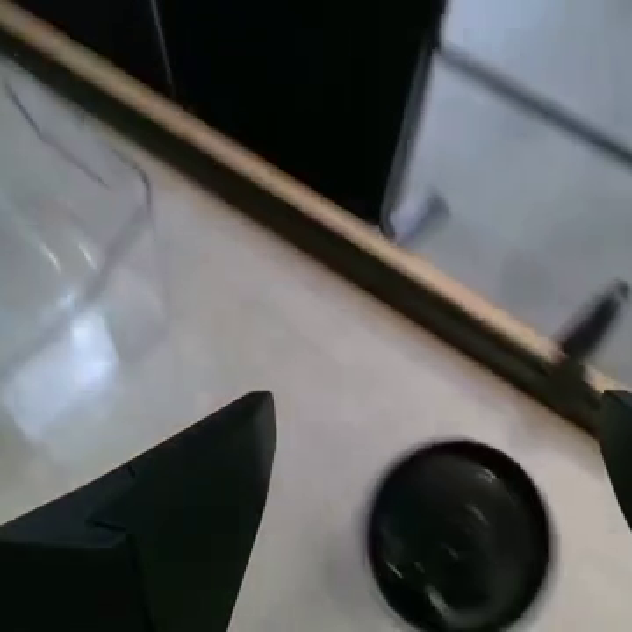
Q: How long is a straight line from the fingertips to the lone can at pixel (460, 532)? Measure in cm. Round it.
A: Approximately 7 cm
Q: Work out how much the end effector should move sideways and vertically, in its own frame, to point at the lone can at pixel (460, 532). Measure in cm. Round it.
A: Right: 1 cm, down: 6 cm
